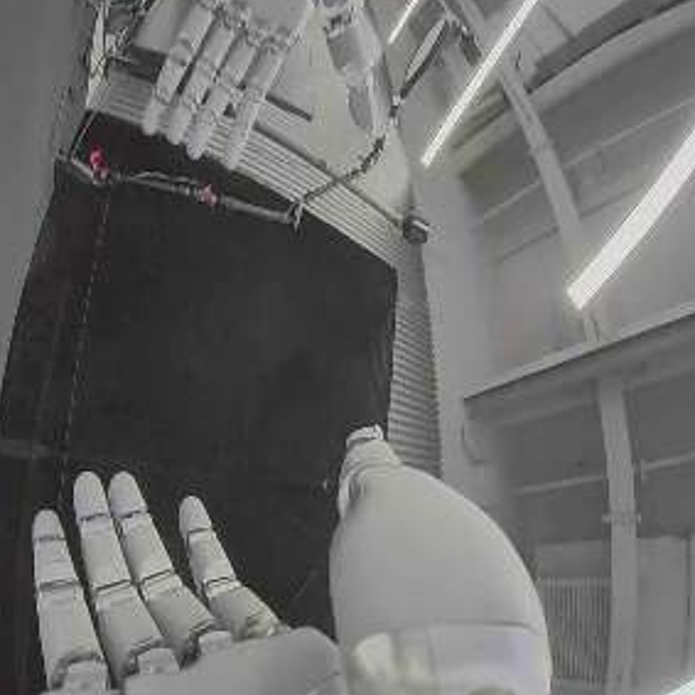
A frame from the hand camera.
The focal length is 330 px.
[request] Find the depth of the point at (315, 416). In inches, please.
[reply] That's 44.6 in.
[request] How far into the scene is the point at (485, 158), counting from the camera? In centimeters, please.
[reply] It's 309.6 cm away.
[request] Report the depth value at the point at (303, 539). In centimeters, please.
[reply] Maybe 98.6 cm.
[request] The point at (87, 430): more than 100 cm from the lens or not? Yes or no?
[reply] No.
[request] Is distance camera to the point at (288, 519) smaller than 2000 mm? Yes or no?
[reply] Yes.
